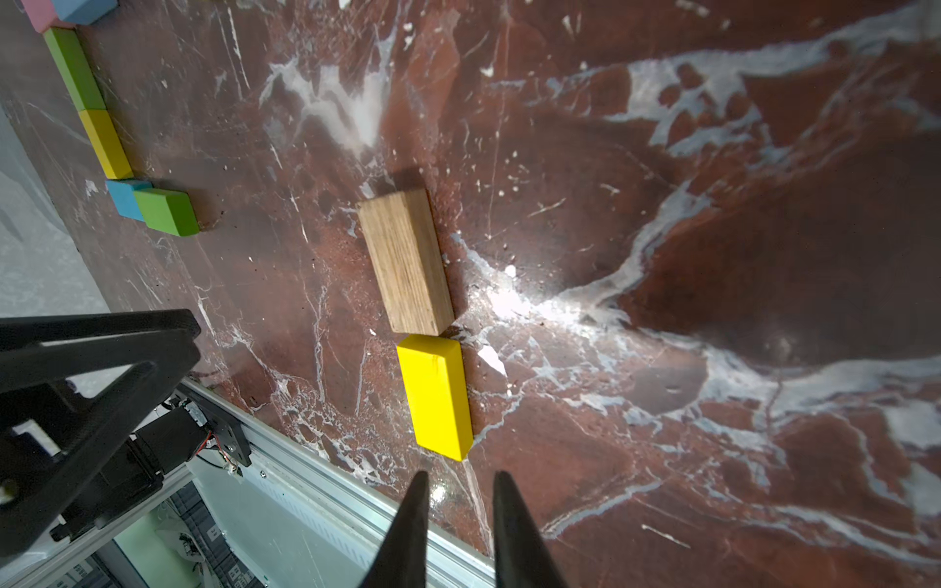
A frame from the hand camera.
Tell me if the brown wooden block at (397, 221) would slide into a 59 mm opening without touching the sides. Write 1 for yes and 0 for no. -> 1
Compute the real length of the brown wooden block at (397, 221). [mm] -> 59 mm.
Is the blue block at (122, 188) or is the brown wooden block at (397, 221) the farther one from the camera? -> The blue block.
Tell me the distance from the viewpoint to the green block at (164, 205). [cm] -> 24.8 cm.
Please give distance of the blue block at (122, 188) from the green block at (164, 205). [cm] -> 7.8 cm.
